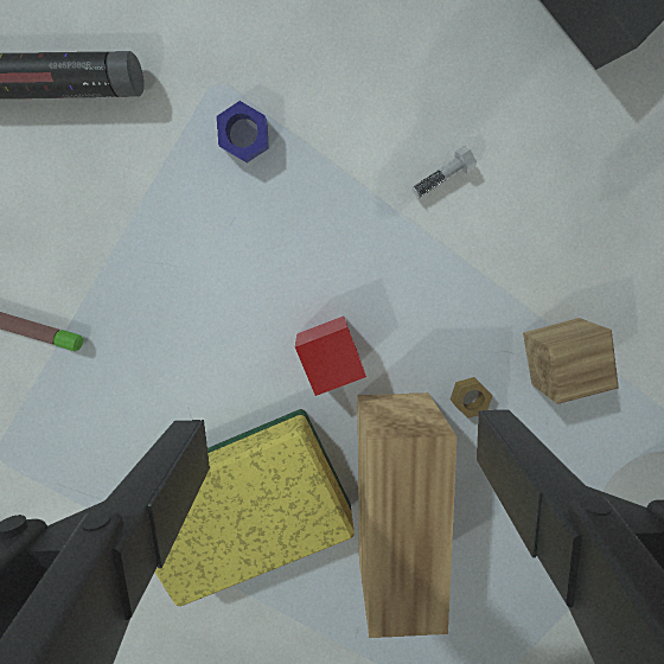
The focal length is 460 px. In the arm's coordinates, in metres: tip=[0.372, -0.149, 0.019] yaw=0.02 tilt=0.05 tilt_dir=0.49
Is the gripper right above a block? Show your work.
Block: at (329, 356)
Going straight down, the gripper lands at: (332, 364)
Offset right in the image ~ -0.001 m
Offset up in the image ~ 0.004 m
Image right, in the arm's axes = (cos(yaw), sin(yaw)) = (cos(0.02), sin(0.02)) = (1.000, 0.020)
Image up, in the arm's axes = (-sin(yaw), cos(yaw)) = (-0.020, 1.000)
Move = offset right * image right + offset up * image up = -0.001 * (1.000, 0.020) + 0.004 * (-0.020, 1.000) = (-0.001, 0.004) m
New position = tip + move = (0.372, -0.149) + (-0.001, 0.004) = (0.371, -0.145) m
Length of the move = sqrt((-0.001)**2 + 0.004**2) = 0.004 m
Lined up (within 0.02 m)? 0.004 < 0.02, so yes
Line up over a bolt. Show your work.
Bolt: at (447, 171)
Going straight down, the gripper lands at: (332, 364)
Offset right in the image ~ 0.053 m
Offset up in the image ~ 0.078 m
Image right, in the arm's axes = (cos(yaw), sin(yaw)) = (cos(0.02), sin(0.02)) = (1.000, 0.020)
Image up, in the arm's axes = (-sin(yaw), cos(yaw)) = (-0.020, 1.000)
Move = offset right * image right + offset up * image up = 0.053 * (1.000, 0.020) + 0.078 * (-0.020, 1.000) = (0.051, 0.079) m
New position = tip + move = (0.372, -0.149) + (0.051, 0.079) = (0.423, -0.070) m
Length of the move = sqrt(0.051**2 + 0.079**2) = 0.094 m
Lined up already (within 0.02 m)? 0.094 >= 0.02, so no
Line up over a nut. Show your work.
Nut: at (478, 403)
Going straight down, the gripper lands at: (332, 364)
Offset right in the image ~ 0.070 m
Offset up in the image ~ -0.029 m
Image right, in the arm's axes = (cos(yaw), sin(yaw)) = (cos(0.02), sin(0.02)) = (1.000, 0.020)
Image up, in the arm's axes = (-sin(yaw), cos(yaw)) = (-0.020, 1.000)
Move = offset right * image right + offset up * image up = 0.070 * (1.000, 0.020) + (-0.029) * (-0.020, 1.000) = (0.071, -0.028) m
New position = tip + move = (0.372, -0.149) + (0.071, -0.028) = (0.443, -0.177) m
Length of the move = sqrt(0.071**2 + (-0.028)**2) = 0.076 m
Lined up already (within 0.02 m)? 0.076 >= 0.02, so no
